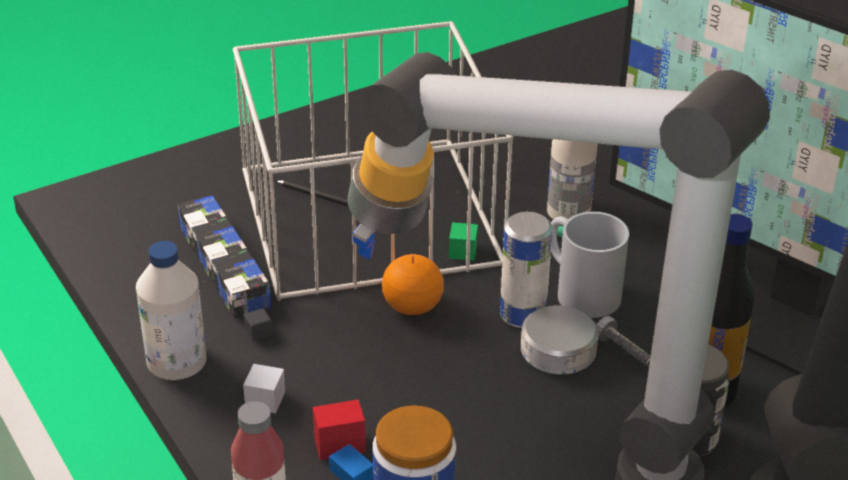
From the camera, how far is the can at (559, 340) (metres)? No need to be exact.
1.7 m

Give me the difference in range between the cube at (461, 241) and the jar at (414, 446), the first being farther. (in metres) No need to be exact.
0.4 m

How far would I have to move to get from the can at (559, 340) to the block at (265, 386) in a straight line (metres)? No need to be exact.
0.3 m

Hey, which is nearer the camera, the spot at (44, 334) or the block at (265, 386)?
the block at (265, 386)

What is the true 3D distance from the jar at (414, 446) to the spot at (44, 334) (metres)? No need to be exact.
1.7 m

From this vantage point, how far off is the spot at (795, 0) (metres)? No need to be exact.
2.3 m

If I drew a straight line from the spot at (795, 0) to the cube at (461, 241), how long would it be (metres)? No need to be exact.
0.8 m

Depth to the spot at (498, 394), please. (in metres) No need to be exact.
1.7 m

